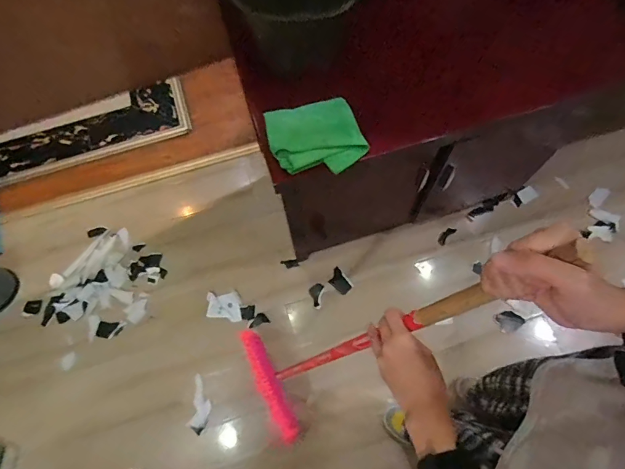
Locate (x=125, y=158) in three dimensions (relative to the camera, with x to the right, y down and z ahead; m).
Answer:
(-0.755, -0.305, 1.559)

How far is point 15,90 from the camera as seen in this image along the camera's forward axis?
1417 millimetres

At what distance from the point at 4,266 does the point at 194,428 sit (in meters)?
0.861

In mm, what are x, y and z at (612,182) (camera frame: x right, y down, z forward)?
(1074, -187, 1405)

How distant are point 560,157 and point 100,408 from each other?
67.43 inches

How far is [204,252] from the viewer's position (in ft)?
4.415

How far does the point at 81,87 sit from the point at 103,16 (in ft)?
0.954

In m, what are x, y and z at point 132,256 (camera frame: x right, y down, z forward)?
(-0.632, 0.078, 1.351)

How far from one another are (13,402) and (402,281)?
1293mm

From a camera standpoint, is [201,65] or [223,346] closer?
[223,346]

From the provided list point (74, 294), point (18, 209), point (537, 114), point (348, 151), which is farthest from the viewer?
point (18, 209)

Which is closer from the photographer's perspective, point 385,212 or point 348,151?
point 348,151

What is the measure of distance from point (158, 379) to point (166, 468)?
0.253 meters

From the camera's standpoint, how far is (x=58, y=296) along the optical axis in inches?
50.78

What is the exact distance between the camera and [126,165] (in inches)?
61.60

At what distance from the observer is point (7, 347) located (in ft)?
4.011

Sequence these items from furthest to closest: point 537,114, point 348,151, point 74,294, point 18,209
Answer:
point 18,209
point 74,294
point 537,114
point 348,151

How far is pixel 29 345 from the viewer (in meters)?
1.236

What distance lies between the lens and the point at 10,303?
1.276m

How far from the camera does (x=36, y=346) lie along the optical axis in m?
1.237

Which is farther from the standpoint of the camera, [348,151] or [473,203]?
[473,203]

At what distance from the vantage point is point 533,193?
1368 mm

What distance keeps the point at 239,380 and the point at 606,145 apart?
1.472 metres
